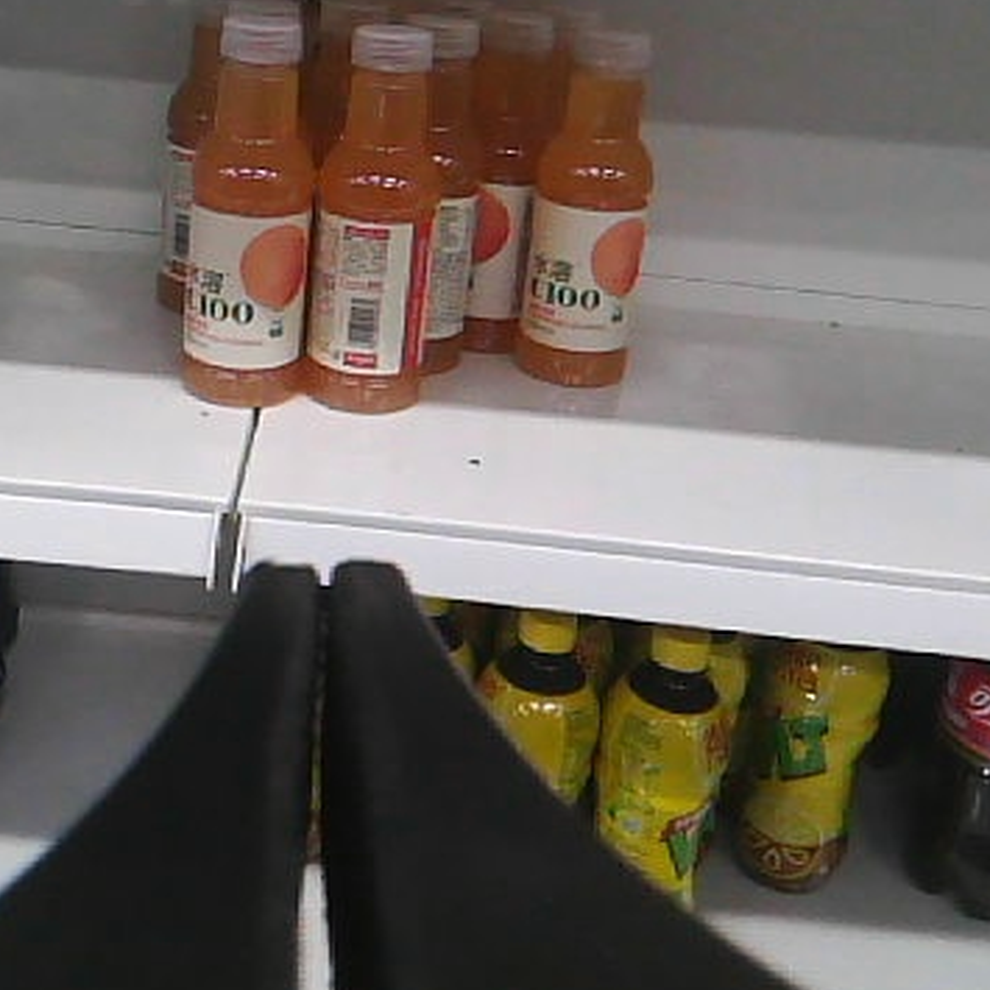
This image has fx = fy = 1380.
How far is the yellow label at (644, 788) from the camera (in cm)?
70.2
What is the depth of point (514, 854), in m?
0.074
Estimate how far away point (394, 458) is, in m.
0.683
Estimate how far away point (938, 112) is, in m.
0.886
